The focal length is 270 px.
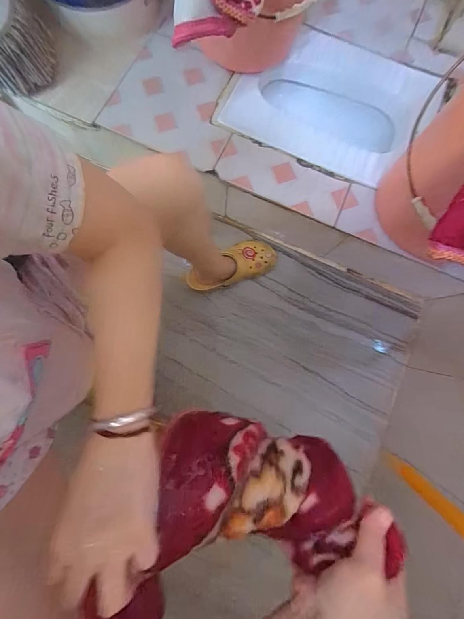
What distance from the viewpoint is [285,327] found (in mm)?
766

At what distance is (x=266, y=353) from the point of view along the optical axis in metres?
0.760

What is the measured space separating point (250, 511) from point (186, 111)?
72.8 centimetres

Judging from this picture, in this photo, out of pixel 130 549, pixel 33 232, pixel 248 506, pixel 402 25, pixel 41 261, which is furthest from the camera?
pixel 402 25

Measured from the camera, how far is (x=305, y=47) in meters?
0.606

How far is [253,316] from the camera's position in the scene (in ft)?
2.513

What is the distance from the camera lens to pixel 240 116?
62.0cm

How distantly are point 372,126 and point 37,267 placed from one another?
35.44 inches

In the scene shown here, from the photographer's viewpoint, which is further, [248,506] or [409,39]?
[409,39]

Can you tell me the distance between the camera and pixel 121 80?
0.596 metres

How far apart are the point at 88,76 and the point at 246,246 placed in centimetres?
58.5

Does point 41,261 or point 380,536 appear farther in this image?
point 41,261

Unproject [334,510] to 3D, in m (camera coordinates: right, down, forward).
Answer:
(0.094, 0.177, 0.285)

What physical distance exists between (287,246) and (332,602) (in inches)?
25.72

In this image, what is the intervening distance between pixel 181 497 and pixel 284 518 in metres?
0.098

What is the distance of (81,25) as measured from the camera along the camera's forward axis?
525mm

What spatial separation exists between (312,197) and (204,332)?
0.442 meters

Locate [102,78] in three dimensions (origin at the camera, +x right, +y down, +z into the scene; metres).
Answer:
(-0.330, -0.595, 0.589)

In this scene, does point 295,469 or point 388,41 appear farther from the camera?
point 388,41

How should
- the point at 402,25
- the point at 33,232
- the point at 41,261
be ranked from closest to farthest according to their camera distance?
the point at 33,232 → the point at 41,261 → the point at 402,25

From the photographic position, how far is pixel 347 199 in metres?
0.583

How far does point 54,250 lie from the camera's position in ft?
0.678

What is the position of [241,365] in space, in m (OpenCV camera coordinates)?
(0.025, 0.130, 0.753)
